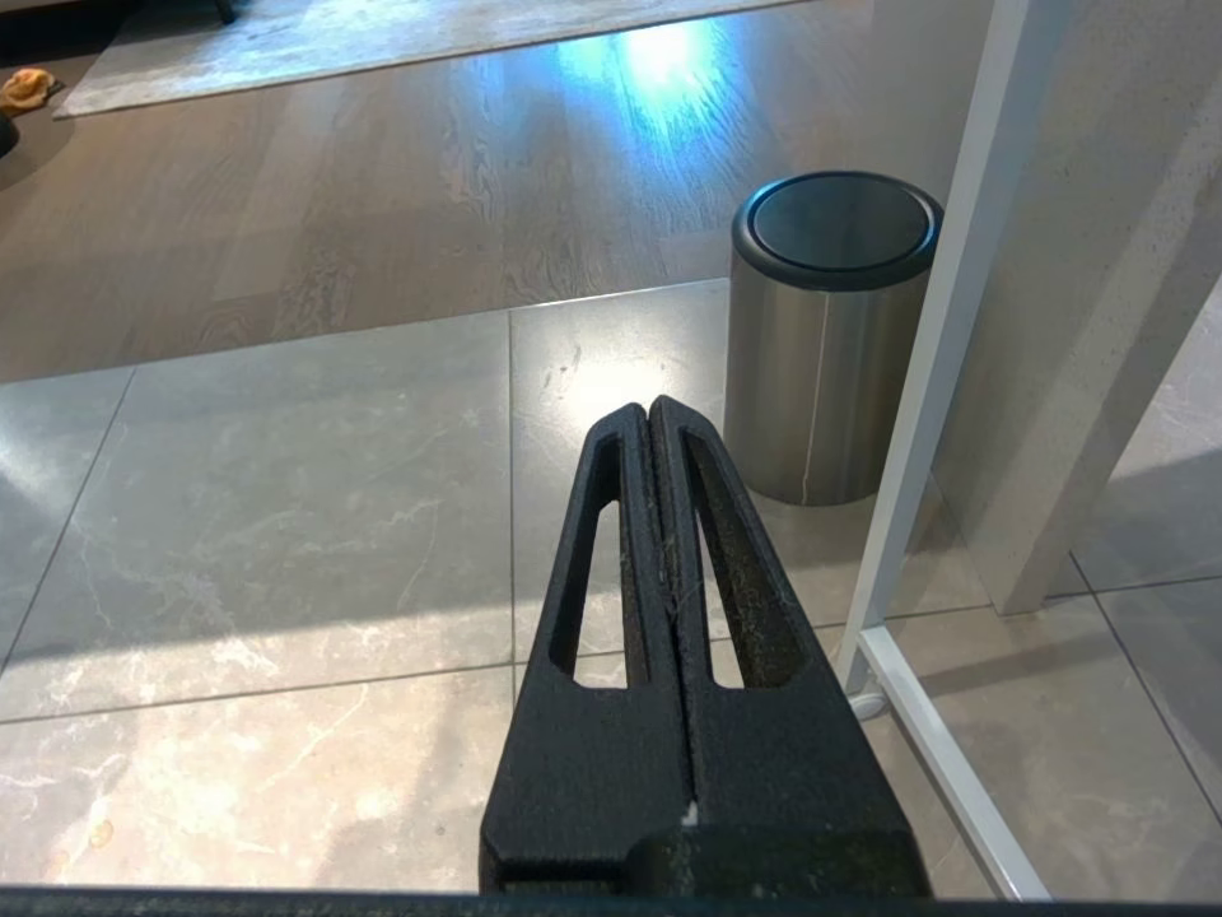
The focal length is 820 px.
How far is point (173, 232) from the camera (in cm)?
149.2
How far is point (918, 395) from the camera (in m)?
0.469
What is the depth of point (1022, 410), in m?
0.723
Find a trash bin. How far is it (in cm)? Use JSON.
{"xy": [831, 227], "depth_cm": 78.8}
